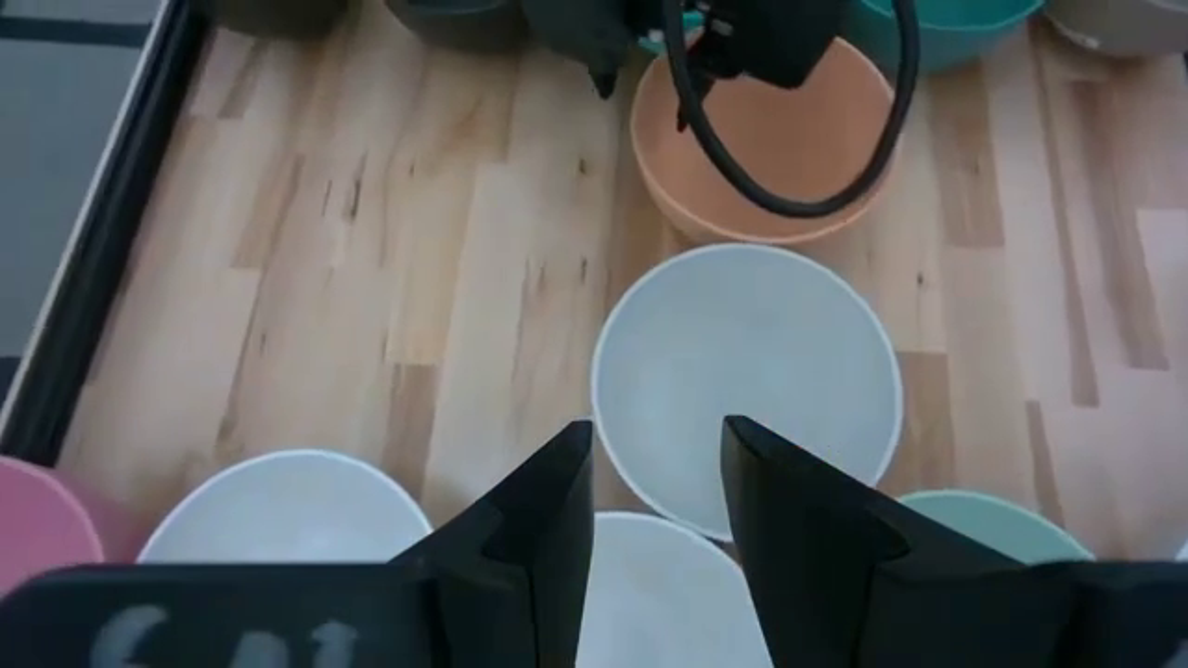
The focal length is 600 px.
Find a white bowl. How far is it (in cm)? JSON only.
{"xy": [303, 503], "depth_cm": 30.6}
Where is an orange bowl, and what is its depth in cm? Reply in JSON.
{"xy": [799, 136], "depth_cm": 38.4}
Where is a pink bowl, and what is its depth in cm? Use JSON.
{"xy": [67, 544], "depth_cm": 32.7}
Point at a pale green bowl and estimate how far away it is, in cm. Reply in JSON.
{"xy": [1008, 529], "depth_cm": 26.6}
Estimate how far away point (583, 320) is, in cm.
38.0
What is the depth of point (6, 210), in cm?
141.1
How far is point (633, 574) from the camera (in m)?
0.32
